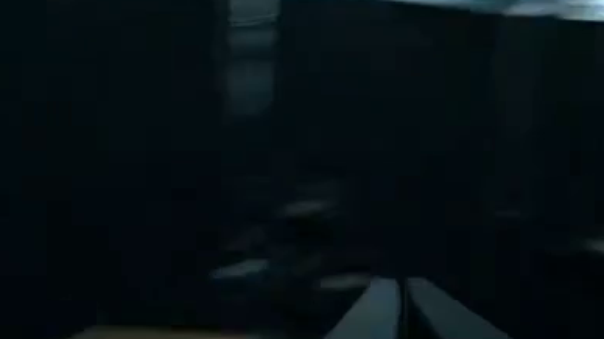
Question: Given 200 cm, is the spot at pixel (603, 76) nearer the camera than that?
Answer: Yes.

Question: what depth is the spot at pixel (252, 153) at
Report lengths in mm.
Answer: The spot at pixel (252, 153) sits about 925 mm away.

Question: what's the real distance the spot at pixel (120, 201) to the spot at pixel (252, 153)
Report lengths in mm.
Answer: Best guess: 259 mm.

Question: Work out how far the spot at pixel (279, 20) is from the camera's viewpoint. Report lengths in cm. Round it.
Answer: 93 cm.

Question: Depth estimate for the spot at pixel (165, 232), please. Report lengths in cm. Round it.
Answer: It's roughly 93 cm from the lens.

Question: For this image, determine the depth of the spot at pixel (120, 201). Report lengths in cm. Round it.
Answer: Maybe 95 cm.

